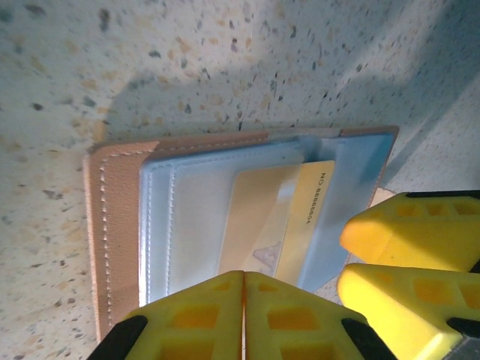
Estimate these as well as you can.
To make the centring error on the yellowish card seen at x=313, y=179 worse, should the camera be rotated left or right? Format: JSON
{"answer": "left"}

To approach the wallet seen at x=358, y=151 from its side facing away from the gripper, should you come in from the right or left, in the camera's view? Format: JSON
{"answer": "right"}

